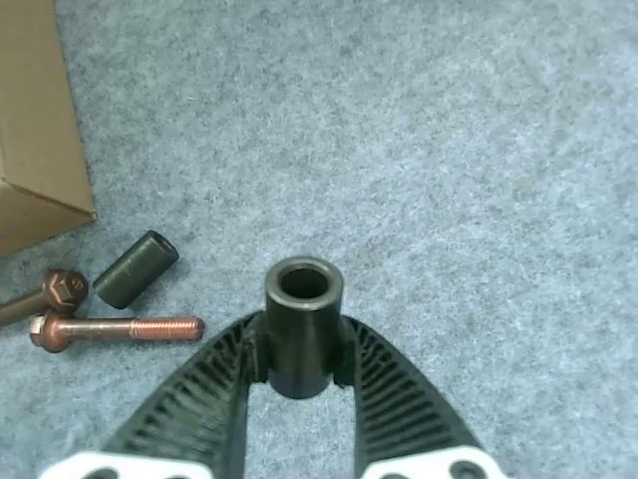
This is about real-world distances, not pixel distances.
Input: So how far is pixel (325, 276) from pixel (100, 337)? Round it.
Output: 0.14 metres
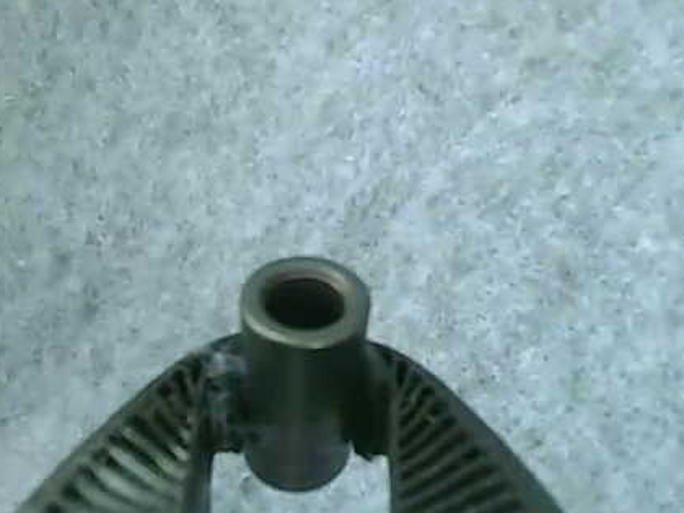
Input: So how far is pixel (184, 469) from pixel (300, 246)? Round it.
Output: 0.10 metres
